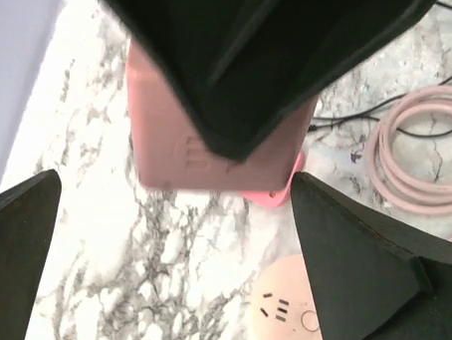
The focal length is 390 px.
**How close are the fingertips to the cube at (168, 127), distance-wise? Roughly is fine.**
3 centimeters.

